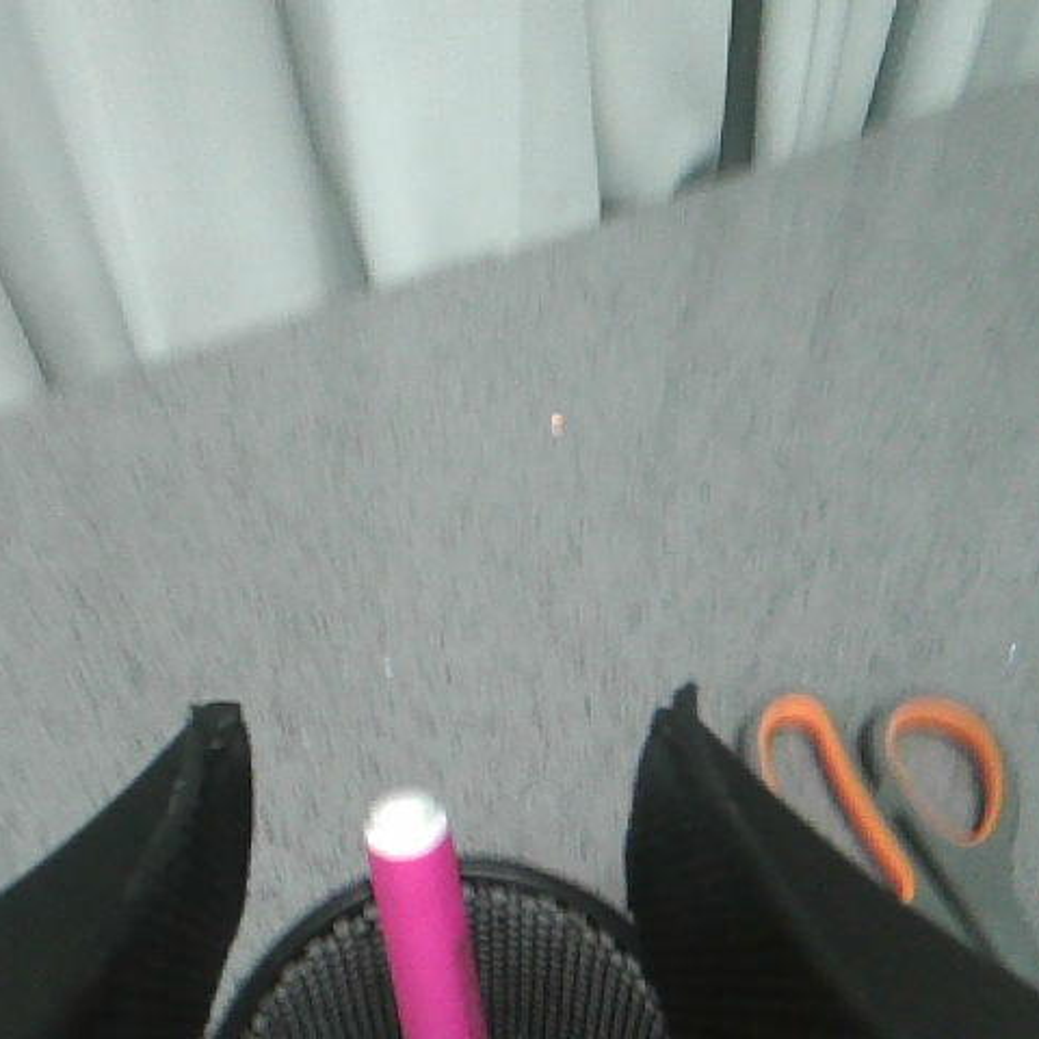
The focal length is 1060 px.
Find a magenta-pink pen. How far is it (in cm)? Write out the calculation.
Location: (414, 871)
Edge pixels: (381, 925), (464, 910)
Size in the image = sqrt((464 - 381)^2 + (925 - 910)^2) = 84 px
Actual size: about 1.5 cm
Distance = focal length * actual size / size in the image = 1060 * 1.5 / 84 = 18.9 cm
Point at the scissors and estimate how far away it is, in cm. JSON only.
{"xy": [949, 871], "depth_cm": 28.5}
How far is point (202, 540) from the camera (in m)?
0.392
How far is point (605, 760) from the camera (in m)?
0.323
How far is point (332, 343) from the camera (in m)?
0.477
